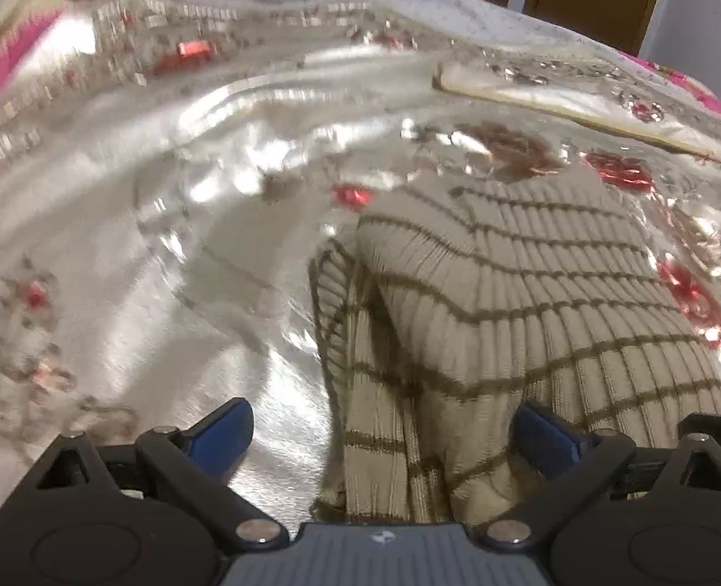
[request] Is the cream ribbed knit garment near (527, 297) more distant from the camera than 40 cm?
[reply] No.
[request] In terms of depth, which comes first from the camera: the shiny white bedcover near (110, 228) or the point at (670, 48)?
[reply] The shiny white bedcover near (110, 228).
